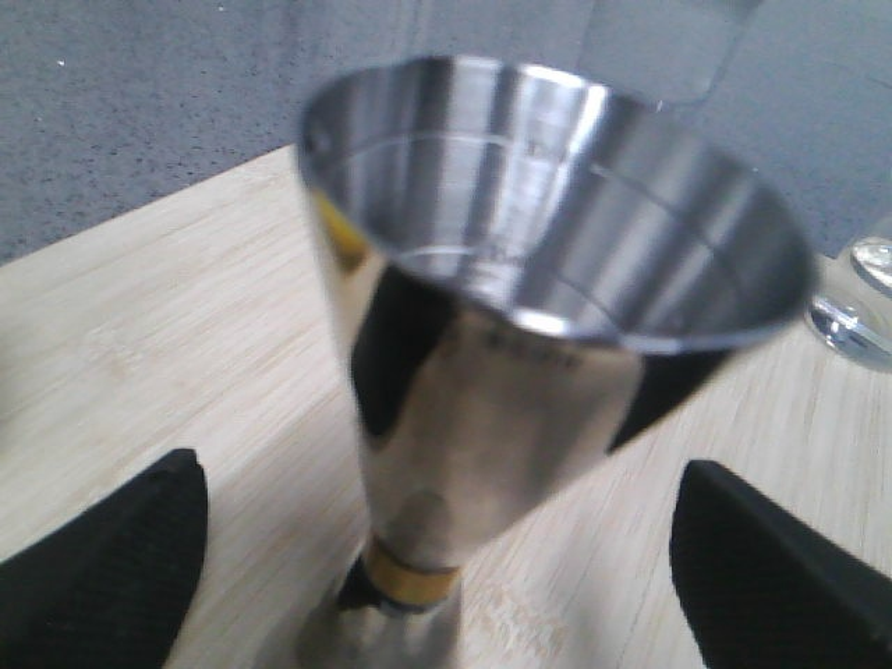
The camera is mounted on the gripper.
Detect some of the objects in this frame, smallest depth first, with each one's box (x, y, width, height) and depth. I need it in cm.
1. silver metal jigger: [297, 57, 517, 609]; 8.4 cm
2. clear glass: [807, 206, 85, 166]; 28.0 cm

